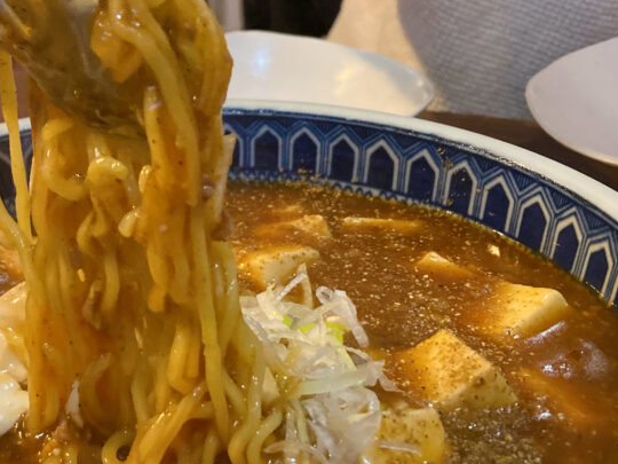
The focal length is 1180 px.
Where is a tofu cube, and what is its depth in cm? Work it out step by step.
Position in the image: (449, 375)
Edge pixels: (388, 359), (515, 393)
Size in the image = √((515 − 388)² + (393 − 359)²) = 131 px
Real size ≈ 2.7 cm
Depth = focal length × real size / size in the image = 1180 × 2.7 / 131 = 24.3 cm
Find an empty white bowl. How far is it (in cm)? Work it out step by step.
Position in the image: (323, 73)
Edge pixels: (234, 60), (433, 92)
Size in the image = √((433 − 234)² + (92 − 60)²) = 202 px
Real size ≈ 7.0 cm
Depth = focal length × real size / size in the image = 1180 × 7.0 / 202 = 40.9 cm
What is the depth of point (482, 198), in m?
0.286
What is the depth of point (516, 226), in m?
0.280
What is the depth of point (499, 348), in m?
0.252
